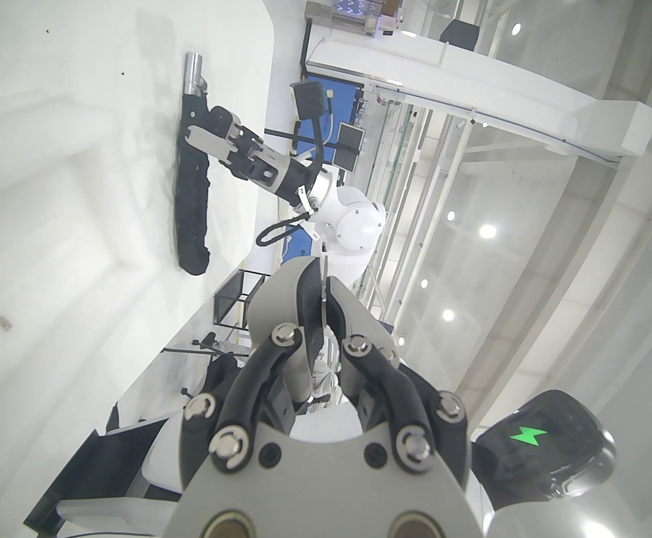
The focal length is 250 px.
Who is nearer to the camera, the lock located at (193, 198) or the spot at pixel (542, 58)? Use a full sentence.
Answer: Between the lock located at (193, 198) and the spot at pixel (542, 58), the one that comes first in depth is the lock located at (193, 198).
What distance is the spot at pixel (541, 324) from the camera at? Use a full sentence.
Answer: From the lens, the spot at pixel (541, 324) is about 3.68 metres away.
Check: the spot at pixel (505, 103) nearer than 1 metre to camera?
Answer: No.
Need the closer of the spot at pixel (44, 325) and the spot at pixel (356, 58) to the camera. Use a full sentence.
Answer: Depth-wise, of the spot at pixel (44, 325) and the spot at pixel (356, 58), the nearer is the spot at pixel (44, 325).
